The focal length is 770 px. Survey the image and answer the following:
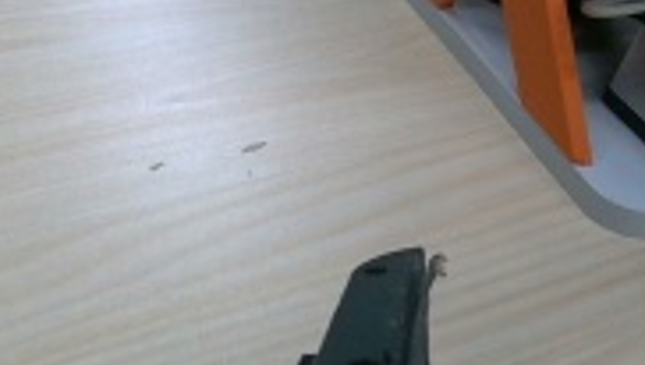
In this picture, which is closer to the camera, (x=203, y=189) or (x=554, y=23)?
(x=554, y=23)

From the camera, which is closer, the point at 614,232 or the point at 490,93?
the point at 614,232

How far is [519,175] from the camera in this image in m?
0.27

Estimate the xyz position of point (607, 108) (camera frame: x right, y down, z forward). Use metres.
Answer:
(0.106, -0.028, 0.276)

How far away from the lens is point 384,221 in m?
0.26

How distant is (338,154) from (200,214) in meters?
0.05

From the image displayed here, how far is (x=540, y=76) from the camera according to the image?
0.26 m

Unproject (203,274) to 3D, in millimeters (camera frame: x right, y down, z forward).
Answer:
(-35, 28, 243)

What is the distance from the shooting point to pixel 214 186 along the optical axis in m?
0.27

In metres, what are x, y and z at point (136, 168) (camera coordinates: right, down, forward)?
(-0.062, -0.004, 0.281)

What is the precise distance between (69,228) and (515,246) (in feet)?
0.47

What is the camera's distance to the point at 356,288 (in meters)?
0.09

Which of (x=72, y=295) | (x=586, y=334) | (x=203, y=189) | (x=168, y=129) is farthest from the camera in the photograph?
(x=168, y=129)

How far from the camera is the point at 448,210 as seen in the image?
0.843ft

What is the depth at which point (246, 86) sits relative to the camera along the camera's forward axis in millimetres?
314

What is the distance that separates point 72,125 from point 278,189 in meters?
0.08

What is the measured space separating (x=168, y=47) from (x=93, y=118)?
0.05 m

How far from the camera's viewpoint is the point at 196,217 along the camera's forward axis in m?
0.26

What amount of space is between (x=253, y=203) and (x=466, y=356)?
9.1 cm

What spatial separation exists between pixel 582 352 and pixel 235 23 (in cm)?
21.1

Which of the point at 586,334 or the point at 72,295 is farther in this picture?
the point at 72,295

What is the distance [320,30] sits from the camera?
0.34 metres

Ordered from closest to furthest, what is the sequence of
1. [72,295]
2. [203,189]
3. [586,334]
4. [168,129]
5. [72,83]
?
[586,334] → [72,295] → [203,189] → [168,129] → [72,83]
